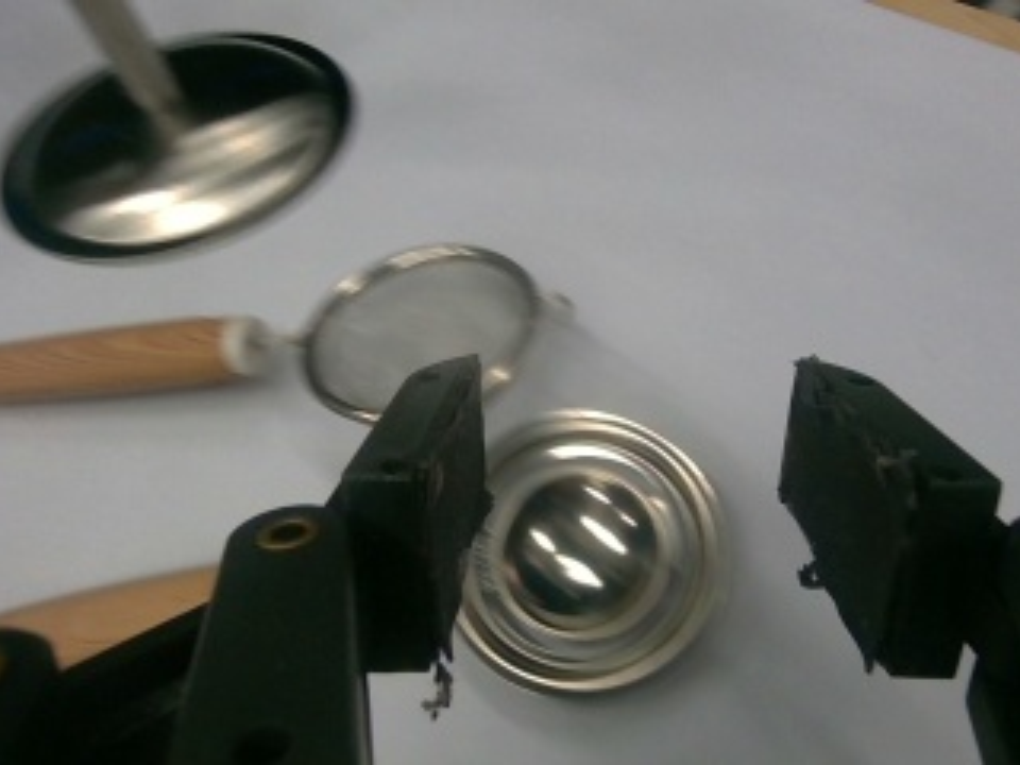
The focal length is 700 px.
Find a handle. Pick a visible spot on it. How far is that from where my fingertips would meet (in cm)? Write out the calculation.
Where the fingertips would meet: pixel (621, 422), depth ≈ 11.2 cm
Handle: pixel (189, 352), depth ≈ 20.0 cm
Ahead = object depth - fingertip depth = 20.0 - 11.2 = 8.8 cm
Right of the fingertips ≈ -11.8 cm
Down from the fingertips ≈ -1.5 cm
Distance = sqrt(ahead^2 + right^2 + down^2) = sqrt(8.8^2 + (-11.8)^2 + (-1.5)^2) = 14.8 cm
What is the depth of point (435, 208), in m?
0.263
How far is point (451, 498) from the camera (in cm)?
8.2
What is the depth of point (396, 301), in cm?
23.2
